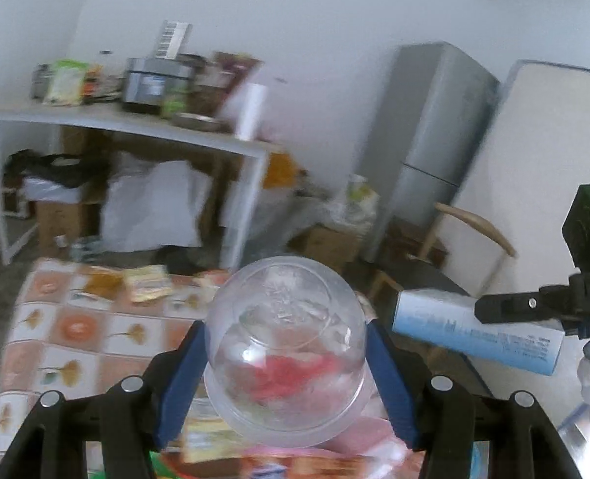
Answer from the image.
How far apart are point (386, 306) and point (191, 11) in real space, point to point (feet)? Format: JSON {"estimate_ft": 7.7}
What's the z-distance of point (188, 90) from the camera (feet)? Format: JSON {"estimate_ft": 3.1}
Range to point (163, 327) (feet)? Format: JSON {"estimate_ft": 1.5}
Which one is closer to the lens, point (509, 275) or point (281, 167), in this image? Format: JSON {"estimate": "point (509, 275)"}
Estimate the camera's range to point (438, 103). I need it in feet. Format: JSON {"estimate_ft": 5.2}
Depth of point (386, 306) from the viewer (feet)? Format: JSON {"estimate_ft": 5.3}
